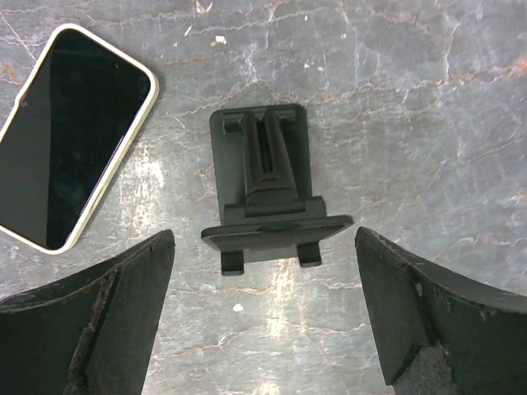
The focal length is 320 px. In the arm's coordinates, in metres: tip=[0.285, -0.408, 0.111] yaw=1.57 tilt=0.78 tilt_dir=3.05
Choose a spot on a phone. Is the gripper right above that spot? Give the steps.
Phone: at (85, 100)
Spot straight below the gripper: (254, 209)
Offset right in the picture ≈ -0.116 m
Offset up in the picture ≈ 0.079 m
Picture right, in the arm's axes = (cos(yaw), sin(yaw)) = (cos(1.57), sin(1.57)) = (0.001, 1.000)
Picture up, in the arm's axes = (-sin(yaw), cos(yaw)) = (-1.000, 0.001)
Move = offset right · picture right + offset up · picture up = -0.116 · (0.001, 1.000) + 0.079 · (-1.000, 0.001) = (-0.079, -0.116) m
New position = tip + move = (0.285, -0.408) + (-0.079, -0.116) = (0.206, -0.524) m
Distance to move = √((-0.079)² + (-0.116)²) = 0.140 m
Lined up (within 0.02 m)? 0.140 ≥ 0.02, so no
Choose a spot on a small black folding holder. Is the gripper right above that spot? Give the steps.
Small black folding holder: at (273, 220)
Spot straight below the gripper: (254, 209)
Offset right in the picture ≈ 0.003 m
Offset up in the picture ≈ 0.011 m, after correcting for the viewing angle (in raw pixels, the point is below the landing spot)
Picture right, in the arm's axes = (cos(yaw), sin(yaw)) = (cos(1.57), sin(1.57)) = (0.001, 1.000)
Picture up, in the arm's axes = (-sin(yaw), cos(yaw)) = (-1.000, 0.001)
Move = offset right · picture right + offset up · picture up = 0.003 · (0.001, 1.000) + 0.011 · (-1.000, 0.001) = (-0.011, 0.003) m
New position = tip + move = (0.285, -0.408) + (-0.011, 0.003) = (0.274, -0.405) m
Distance to move = √((-0.011)² + 0.003²) = 0.011 m
Lined up (within 0.02 m)? 0.011 < 0.02, so yes
